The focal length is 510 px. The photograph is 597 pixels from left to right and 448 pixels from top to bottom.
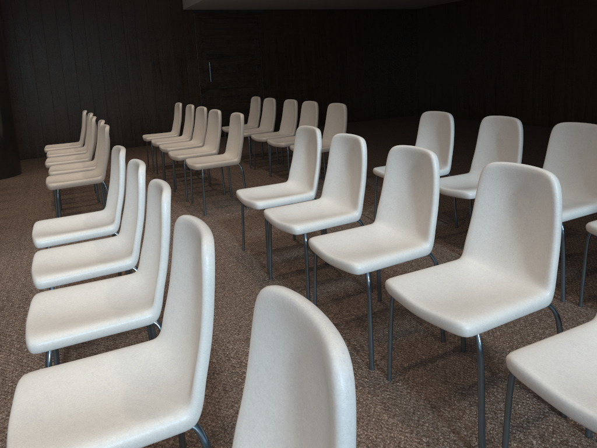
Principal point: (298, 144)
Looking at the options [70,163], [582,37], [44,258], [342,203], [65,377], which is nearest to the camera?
[65,377]

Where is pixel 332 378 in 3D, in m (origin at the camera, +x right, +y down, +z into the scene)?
(0.05, 0.35, 0.77)

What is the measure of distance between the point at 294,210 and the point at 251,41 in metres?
7.60

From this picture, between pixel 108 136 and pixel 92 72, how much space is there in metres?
5.13

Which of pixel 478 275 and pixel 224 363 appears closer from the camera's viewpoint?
pixel 478 275

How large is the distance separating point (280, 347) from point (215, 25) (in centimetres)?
937

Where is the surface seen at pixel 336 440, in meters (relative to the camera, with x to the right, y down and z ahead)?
(0.06, 0.44, 0.76)

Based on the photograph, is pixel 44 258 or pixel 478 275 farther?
pixel 44 258

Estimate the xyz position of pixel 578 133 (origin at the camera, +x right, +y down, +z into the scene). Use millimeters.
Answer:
(1673, -67, 3058)

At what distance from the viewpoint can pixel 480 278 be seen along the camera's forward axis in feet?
6.64

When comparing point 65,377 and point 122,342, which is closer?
point 65,377

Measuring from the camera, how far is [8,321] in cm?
286

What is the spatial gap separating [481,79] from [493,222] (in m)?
8.86

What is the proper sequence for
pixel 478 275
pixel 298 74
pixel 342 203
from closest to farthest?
1. pixel 478 275
2. pixel 342 203
3. pixel 298 74

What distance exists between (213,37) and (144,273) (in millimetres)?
8180

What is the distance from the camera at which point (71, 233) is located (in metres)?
2.84

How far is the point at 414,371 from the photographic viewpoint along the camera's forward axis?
2200mm

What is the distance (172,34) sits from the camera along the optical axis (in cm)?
947

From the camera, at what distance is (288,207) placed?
313 cm

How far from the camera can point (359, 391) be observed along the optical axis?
2.09 metres

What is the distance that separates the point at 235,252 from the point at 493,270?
211 centimetres

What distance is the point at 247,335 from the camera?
2.57m

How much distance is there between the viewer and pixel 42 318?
1.88 metres
